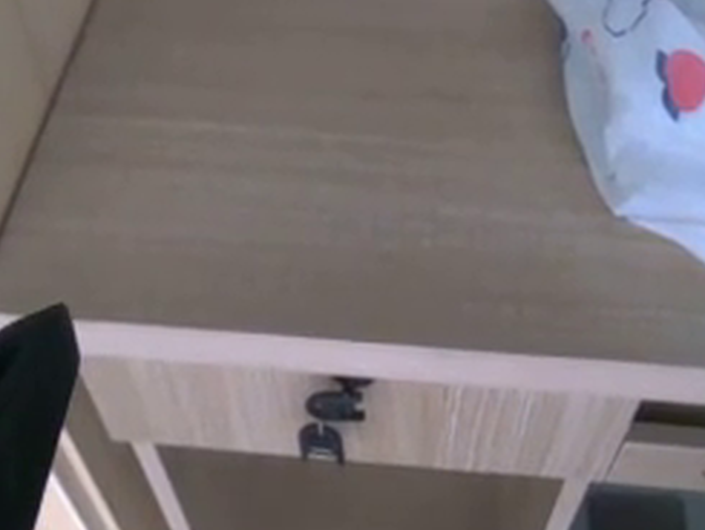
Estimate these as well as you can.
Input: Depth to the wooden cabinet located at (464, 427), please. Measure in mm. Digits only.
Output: 500
